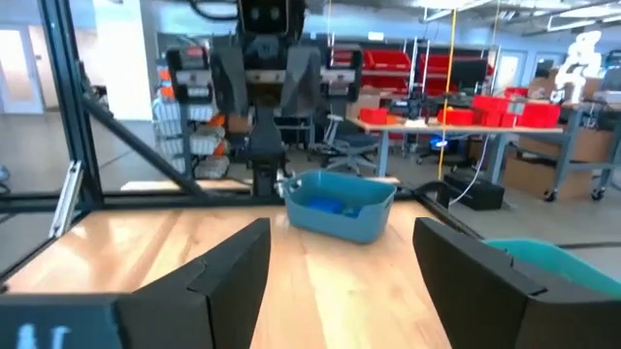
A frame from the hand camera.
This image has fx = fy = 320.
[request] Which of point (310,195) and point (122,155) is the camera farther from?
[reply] That would be point (122,155).
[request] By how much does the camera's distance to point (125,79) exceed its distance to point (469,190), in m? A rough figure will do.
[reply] Point (125,79) sits 1.3 m further back.
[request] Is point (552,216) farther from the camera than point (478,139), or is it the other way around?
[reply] Point (478,139) is deeper.
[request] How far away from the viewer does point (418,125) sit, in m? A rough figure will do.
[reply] 2.6 m, roughly.
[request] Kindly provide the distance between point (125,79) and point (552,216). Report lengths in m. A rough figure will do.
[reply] My estimate is 5.0 m.
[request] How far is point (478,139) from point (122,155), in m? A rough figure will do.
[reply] ~4.3 m
